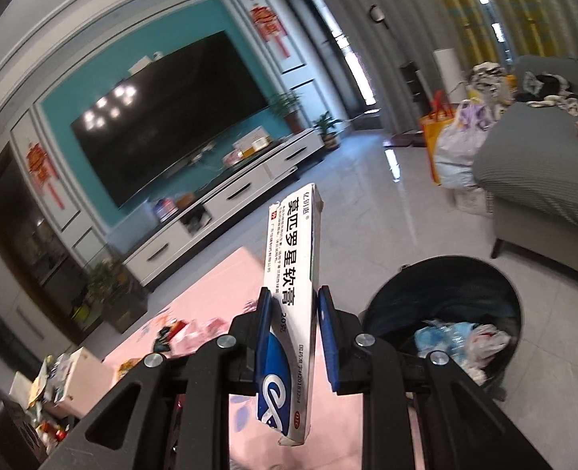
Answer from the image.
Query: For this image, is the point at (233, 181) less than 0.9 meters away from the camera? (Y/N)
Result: N
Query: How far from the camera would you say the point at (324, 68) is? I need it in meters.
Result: 2.36 meters
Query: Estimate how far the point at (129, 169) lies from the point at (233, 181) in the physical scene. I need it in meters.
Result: 0.97 meters
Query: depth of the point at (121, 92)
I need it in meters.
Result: 1.52 meters
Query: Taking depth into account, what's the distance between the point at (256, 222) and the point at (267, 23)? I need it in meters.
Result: 2.14 meters
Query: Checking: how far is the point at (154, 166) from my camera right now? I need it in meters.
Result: 1.88 meters
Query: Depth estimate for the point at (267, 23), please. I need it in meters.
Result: 1.89 meters
